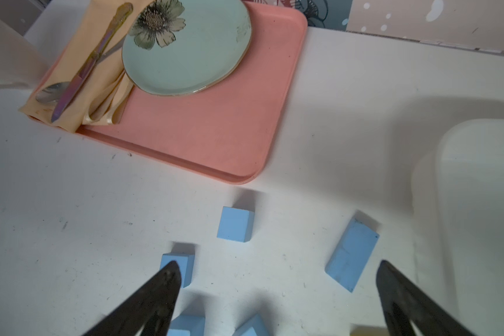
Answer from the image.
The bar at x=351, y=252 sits 13 cm from the gripper's fingertips.
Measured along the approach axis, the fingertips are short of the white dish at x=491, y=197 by 11 cm.
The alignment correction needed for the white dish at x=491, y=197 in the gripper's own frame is 23 cm right and 4 cm down.
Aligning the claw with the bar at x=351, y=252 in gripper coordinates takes 7 cm right and 8 cm down.
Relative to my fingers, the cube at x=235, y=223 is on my left.
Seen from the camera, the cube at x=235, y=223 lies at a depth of 20 cm.
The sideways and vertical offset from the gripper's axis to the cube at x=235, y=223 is 5 cm left and 6 cm down.
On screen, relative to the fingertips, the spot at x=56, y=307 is lower.
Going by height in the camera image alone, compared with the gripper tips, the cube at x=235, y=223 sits higher.
